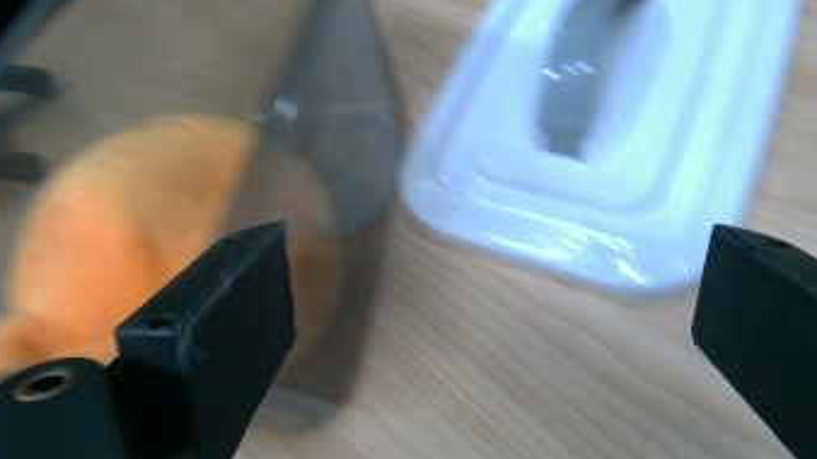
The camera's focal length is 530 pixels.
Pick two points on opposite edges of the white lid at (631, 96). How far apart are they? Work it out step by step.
Actual size ≈ 18.0 cm
Edges: (470, 42), (768, 142)
Apparent size = √((768 − 470)² + (142 − 42)²) = 314 px
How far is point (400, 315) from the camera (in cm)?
26.0
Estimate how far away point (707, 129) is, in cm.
26.6
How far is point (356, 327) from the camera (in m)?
0.263
